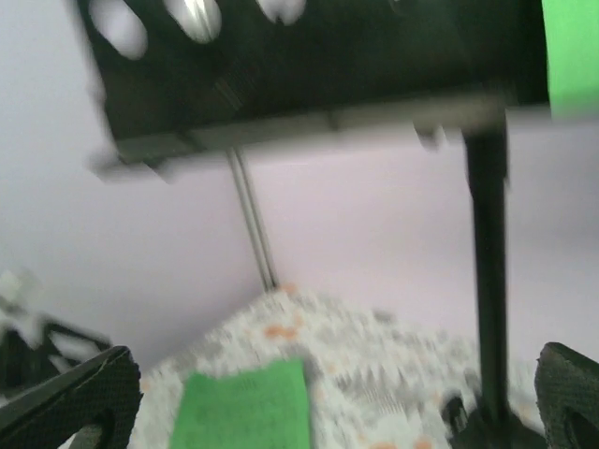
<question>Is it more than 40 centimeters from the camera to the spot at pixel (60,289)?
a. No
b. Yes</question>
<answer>b. Yes</answer>
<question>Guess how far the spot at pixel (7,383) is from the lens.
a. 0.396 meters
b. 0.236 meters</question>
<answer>a. 0.396 meters</answer>
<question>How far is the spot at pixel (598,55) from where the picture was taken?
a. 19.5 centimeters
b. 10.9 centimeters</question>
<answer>b. 10.9 centimeters</answer>
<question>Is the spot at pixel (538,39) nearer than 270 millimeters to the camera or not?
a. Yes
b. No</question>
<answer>a. Yes</answer>
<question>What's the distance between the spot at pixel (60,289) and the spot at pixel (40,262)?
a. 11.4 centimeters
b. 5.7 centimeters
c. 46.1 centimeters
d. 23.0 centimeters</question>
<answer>b. 5.7 centimeters</answer>
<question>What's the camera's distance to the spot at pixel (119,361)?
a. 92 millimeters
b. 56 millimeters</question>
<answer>a. 92 millimeters</answer>
